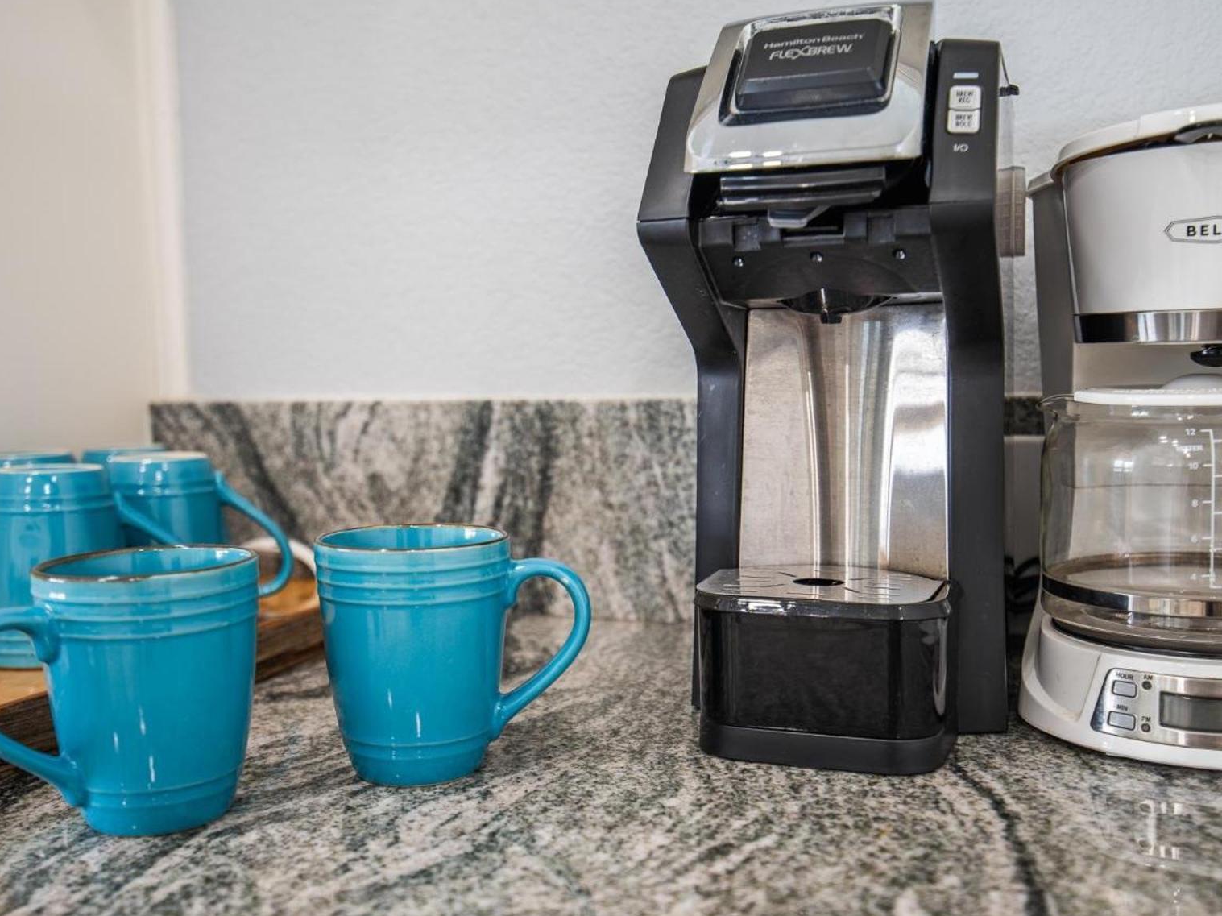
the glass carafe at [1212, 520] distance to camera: 70.9 cm
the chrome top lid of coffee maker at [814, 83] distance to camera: 59.1 cm
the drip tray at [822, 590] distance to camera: 63.6 cm
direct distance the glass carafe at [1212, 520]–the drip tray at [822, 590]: 20.8 cm
